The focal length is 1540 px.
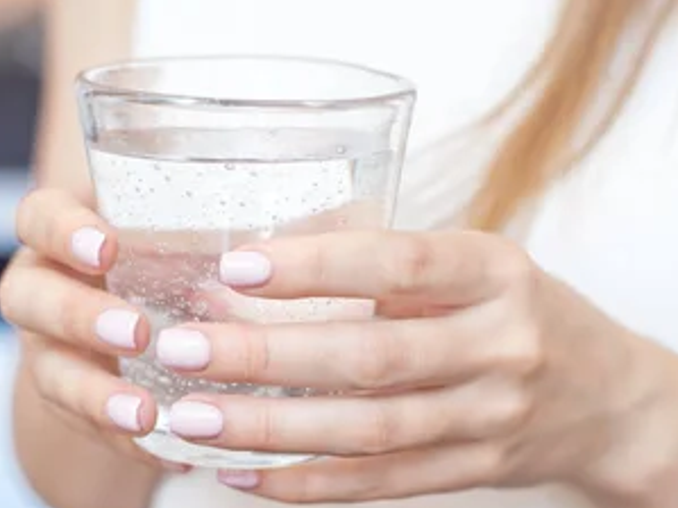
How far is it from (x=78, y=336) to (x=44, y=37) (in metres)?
3.35

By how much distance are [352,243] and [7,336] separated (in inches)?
80.3

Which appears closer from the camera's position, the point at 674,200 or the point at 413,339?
the point at 413,339

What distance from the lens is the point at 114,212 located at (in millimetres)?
624

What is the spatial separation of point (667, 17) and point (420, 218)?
165 millimetres

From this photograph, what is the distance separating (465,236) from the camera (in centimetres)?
55

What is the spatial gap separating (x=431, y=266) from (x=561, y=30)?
309mm

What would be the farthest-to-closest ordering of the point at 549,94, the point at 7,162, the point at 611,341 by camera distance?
the point at 7,162 > the point at 549,94 > the point at 611,341

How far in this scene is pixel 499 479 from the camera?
64 cm

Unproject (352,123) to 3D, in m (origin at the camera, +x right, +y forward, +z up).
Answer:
(0.01, 0.61, 0.05)

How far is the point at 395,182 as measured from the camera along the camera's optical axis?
25.5 inches

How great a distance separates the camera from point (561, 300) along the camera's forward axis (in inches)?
23.6

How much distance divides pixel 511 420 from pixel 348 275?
0.35 feet

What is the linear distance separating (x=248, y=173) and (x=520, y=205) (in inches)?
9.9

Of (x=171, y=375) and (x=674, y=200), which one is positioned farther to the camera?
(x=674, y=200)

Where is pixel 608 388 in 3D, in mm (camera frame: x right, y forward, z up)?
(112, 646, -56)

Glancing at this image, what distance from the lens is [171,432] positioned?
578mm

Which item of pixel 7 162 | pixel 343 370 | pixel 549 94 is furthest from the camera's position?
pixel 7 162

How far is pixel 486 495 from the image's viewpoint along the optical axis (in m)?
0.82

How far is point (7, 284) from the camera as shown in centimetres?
64

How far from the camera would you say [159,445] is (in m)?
0.62

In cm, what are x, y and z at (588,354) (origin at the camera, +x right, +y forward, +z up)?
(10, 63, -4)

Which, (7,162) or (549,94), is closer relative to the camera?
(549,94)
